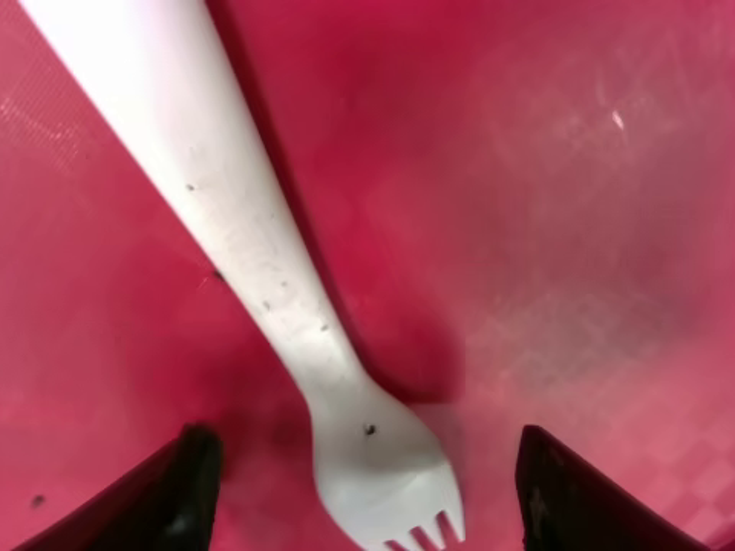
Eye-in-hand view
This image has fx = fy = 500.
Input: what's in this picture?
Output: a white fork lying at an angle on a shiny reddish-pink surface.
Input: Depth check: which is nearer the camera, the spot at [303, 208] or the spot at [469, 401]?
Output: That would be the spot at [303, 208].
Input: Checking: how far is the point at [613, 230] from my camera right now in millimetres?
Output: Around 101mm.
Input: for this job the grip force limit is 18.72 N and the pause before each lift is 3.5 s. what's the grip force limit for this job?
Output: 18.72 N
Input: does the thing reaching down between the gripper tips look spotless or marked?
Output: marked with small dark specks
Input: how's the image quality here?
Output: it's a bit soft and blurry, with some hazy glare on the right.
